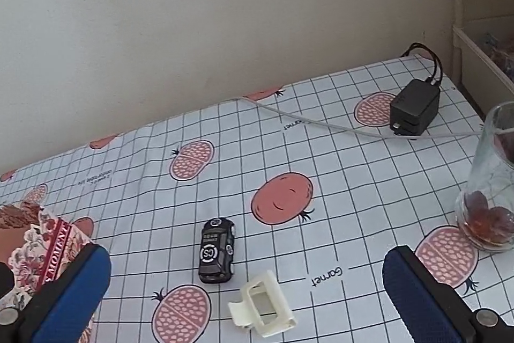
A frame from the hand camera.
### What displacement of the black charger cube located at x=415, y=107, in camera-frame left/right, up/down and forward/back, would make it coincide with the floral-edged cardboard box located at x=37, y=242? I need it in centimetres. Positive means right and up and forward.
-40.3, -14.1, -6.6

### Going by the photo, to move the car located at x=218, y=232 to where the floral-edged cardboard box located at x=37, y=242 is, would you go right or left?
left

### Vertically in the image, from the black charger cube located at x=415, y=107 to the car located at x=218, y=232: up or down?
down

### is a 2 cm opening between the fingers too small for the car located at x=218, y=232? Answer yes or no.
yes

